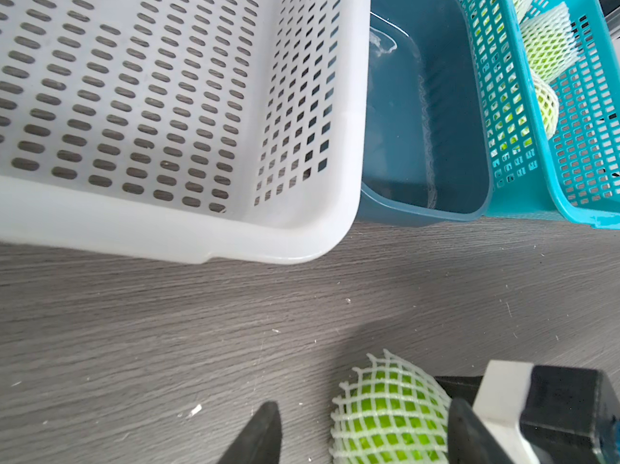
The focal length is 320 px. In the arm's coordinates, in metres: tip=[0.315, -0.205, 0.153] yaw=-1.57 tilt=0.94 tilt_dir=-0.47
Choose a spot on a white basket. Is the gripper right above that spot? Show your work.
White basket: pixel (127, 108)
Where the gripper would land: (245, 388)
Gap right in the picture ≈ -0.092 m
Gap up in the picture ≈ 0.157 m
Picture right, in the arm's axes = (cos(yaw), sin(yaw)) = (cos(-1.57), sin(-1.57)) = (0.001, -1.000)
Picture up, in the arm's axes = (-sin(yaw), cos(yaw)) = (1.000, 0.001)
Move = gap right · picture right + gap up · picture up = -0.092 · (0.001, -1.000) + 0.157 · (1.000, 0.001) = (0.157, 0.092) m
Target = tip + move = (0.315, -0.205) + (0.157, 0.092) = (0.472, -0.113) m
Distance to move = √(0.157² + 0.092²) = 0.182 m
Lined up (within 0.02 m)? 0.182 ≥ 0.02, so no
